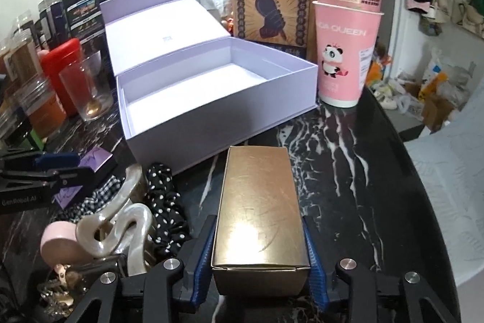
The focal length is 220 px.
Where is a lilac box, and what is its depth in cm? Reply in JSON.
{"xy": [197, 90], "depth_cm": 32.4}
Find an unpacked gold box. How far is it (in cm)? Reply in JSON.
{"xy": [259, 255], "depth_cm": 9.2}
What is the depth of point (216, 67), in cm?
38.5
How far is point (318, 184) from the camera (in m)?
0.19
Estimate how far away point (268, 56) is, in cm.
30.3
